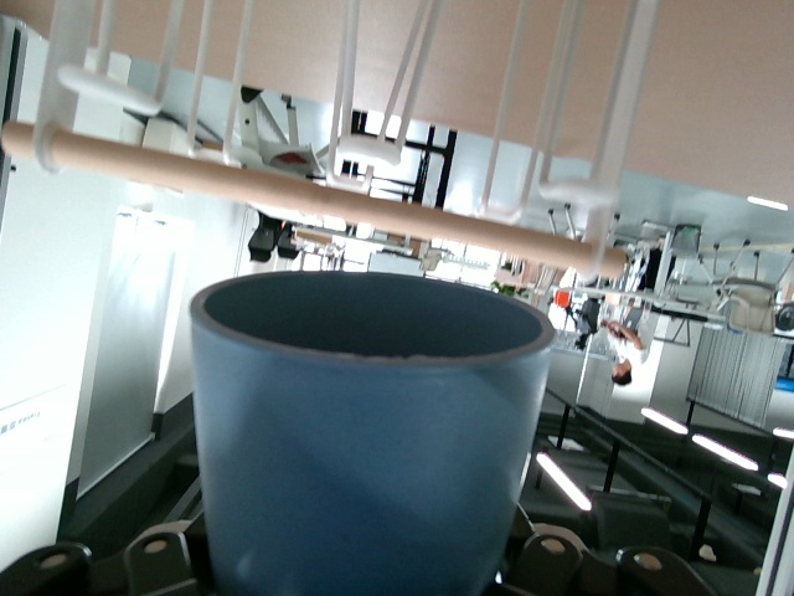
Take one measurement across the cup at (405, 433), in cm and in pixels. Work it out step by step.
Physical size ≈ 6.3 cm
Edge pixels: (196, 433), (534, 433)
Apparent size = 534 − 196 = 338 px
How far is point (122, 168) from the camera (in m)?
0.18
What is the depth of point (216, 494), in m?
0.09
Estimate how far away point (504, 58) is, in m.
0.39
